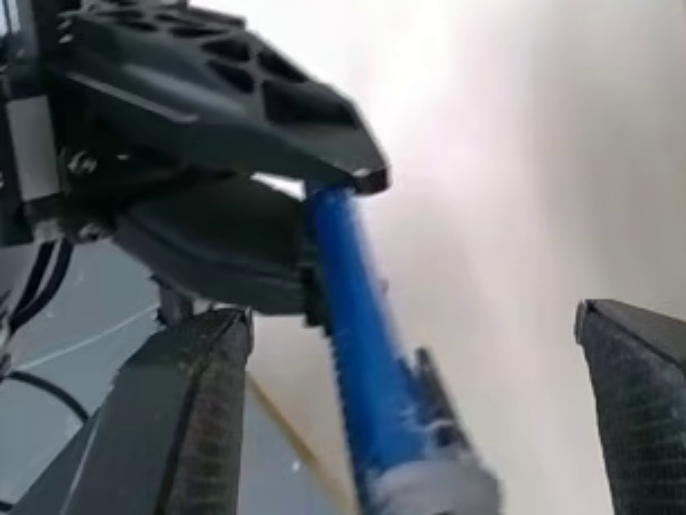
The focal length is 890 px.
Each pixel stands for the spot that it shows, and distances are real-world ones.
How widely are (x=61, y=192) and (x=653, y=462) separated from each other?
118mm

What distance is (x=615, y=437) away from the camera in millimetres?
88

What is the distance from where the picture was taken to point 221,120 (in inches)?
5.17

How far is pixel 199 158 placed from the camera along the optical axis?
138 millimetres

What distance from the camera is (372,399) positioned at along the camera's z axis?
9.9 cm

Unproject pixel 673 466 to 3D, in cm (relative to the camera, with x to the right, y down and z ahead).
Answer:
(2.8, 1.7, 7.3)

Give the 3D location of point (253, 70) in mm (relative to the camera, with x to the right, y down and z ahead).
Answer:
(-14, -28, 136)

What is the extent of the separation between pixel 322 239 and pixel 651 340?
0.194 ft

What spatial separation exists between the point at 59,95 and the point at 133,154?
0.02 metres

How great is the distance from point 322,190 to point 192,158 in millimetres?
23

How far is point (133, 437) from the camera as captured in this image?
0.229 feet

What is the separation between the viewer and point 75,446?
72mm

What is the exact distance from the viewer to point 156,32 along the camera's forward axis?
148 mm

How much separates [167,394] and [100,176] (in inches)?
3.73

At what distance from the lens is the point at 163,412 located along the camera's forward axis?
0.07 metres

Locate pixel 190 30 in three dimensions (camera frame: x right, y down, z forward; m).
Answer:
(-0.026, -0.038, 0.151)

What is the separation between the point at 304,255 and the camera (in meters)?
0.14

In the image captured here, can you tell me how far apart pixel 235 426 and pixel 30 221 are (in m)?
0.10
